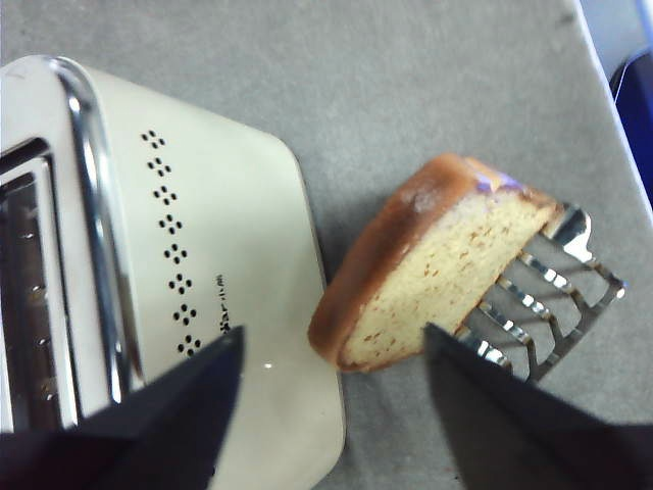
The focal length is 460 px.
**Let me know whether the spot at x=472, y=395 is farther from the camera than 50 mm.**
yep

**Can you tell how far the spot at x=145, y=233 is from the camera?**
191 mm

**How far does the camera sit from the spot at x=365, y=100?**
320 mm

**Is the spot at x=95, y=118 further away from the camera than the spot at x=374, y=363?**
nope

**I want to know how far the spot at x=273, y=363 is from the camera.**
247 mm

